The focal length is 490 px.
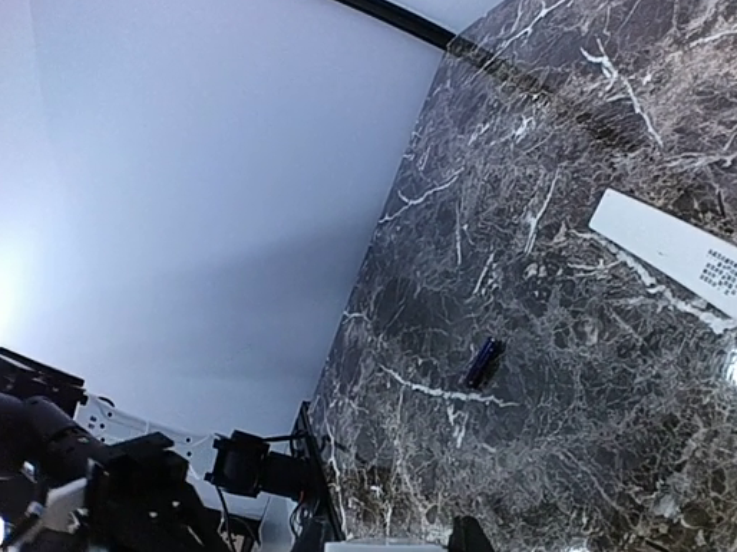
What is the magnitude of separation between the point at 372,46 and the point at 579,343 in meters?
0.727

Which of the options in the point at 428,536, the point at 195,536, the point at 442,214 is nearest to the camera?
the point at 195,536

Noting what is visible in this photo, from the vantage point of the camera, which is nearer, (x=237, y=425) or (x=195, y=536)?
(x=195, y=536)

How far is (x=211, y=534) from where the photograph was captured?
0.252 meters

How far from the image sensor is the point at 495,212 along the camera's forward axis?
1.401 ft

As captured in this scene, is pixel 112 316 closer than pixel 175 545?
No

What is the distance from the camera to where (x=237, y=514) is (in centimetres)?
89.2

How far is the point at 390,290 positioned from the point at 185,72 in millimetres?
519

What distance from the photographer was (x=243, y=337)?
84.2 centimetres

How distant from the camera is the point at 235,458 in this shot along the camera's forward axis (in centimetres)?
62.4

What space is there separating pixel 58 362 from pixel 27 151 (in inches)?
15.05

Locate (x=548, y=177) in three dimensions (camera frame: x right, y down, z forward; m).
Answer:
(0.140, -0.078, 0.361)

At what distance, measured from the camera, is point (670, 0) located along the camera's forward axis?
265 millimetres

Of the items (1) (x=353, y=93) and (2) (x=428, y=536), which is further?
(1) (x=353, y=93)

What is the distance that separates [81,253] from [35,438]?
593 millimetres

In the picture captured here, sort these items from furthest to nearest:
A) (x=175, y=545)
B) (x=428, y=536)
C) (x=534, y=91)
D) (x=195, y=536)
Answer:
(x=534, y=91), (x=428, y=536), (x=195, y=536), (x=175, y=545)

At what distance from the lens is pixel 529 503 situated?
0.254 m

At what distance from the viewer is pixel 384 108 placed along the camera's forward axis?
0.839 metres

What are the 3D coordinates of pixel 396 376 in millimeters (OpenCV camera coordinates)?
(30, 107, 516)

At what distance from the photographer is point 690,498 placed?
0.526 ft

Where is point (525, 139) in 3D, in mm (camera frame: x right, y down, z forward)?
(140, -123, 416)

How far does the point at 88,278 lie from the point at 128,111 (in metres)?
0.297

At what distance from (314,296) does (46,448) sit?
617 millimetres
